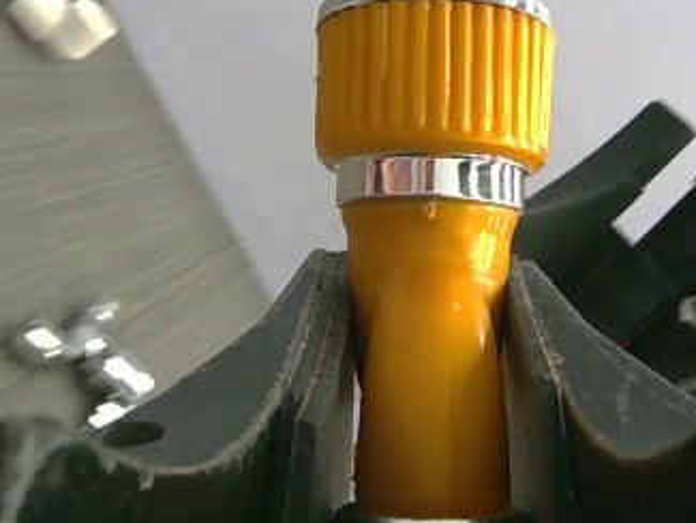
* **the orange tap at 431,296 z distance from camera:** 116 mm
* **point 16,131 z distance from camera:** 568 mm
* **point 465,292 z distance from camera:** 117 mm
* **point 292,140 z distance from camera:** 804 mm
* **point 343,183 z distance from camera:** 125 mm
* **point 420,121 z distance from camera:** 117 mm
